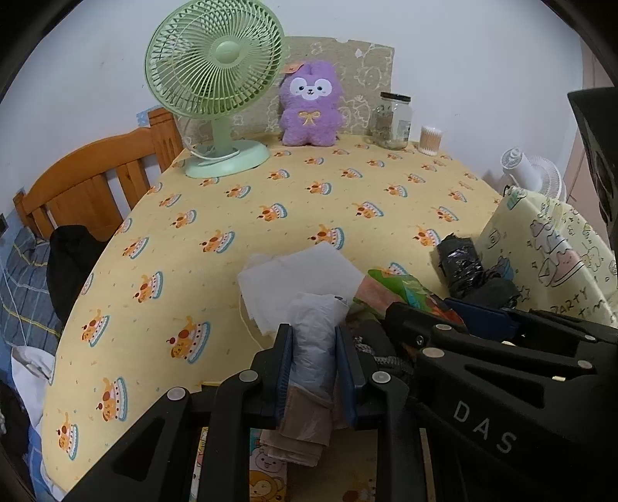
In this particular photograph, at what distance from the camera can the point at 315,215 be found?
0.904 feet

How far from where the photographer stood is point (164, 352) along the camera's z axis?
15.1 cm

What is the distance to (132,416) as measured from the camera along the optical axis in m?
0.110

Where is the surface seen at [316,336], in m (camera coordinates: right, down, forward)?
(0.002, 0.033, 0.115)

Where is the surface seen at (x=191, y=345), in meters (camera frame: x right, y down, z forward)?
(-0.091, 0.057, 0.158)

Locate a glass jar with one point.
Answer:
(394,120)

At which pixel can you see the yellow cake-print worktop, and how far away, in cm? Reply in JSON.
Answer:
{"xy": [240, 216], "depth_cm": 27.5}

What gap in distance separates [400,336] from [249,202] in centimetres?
26.1

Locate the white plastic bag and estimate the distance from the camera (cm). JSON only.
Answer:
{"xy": [315, 340], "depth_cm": 11.4}

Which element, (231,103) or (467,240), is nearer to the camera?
(467,240)

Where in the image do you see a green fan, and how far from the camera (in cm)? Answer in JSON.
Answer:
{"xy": [216, 81], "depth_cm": 22.9}

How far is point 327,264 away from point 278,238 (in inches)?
3.44

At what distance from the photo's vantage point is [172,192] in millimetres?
334

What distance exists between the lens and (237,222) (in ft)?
0.875

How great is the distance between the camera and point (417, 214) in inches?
11.29

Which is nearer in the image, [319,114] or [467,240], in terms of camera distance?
[467,240]

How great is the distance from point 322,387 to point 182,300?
149 millimetres

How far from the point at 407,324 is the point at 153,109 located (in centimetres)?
70.1

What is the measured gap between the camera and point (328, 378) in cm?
10.4

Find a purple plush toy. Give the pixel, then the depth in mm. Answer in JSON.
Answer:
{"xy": [311, 104], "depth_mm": 414}

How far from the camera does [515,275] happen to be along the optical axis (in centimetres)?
15.3

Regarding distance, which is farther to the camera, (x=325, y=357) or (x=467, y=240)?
(x=467, y=240)
